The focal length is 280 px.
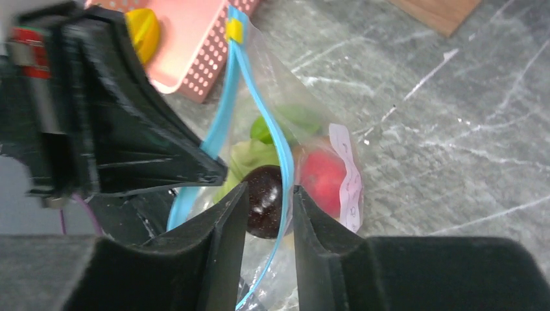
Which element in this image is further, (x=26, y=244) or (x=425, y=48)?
(x=425, y=48)

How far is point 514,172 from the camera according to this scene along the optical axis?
344 millimetres

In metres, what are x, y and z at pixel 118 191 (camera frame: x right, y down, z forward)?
(-0.103, 0.024, 0.178)

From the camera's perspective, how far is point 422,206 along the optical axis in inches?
14.15

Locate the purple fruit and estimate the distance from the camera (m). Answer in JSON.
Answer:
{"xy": [263, 201], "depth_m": 0.227}

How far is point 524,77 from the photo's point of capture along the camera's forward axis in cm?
35.7

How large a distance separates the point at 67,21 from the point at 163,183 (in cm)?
10.4

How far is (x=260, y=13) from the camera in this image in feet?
1.463

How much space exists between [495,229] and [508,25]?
0.268m

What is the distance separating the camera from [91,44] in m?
0.125

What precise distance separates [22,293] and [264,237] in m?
0.219

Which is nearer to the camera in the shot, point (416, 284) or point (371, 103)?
point (416, 284)

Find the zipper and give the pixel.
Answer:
(281, 149)

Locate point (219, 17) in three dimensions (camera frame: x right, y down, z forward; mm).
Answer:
(-81, -182, 373)

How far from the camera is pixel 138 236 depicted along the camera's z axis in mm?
426

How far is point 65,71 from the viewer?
0.414 ft

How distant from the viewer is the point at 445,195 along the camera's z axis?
14.00 inches

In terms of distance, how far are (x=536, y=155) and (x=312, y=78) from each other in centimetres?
29.8

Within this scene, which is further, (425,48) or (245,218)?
(425,48)
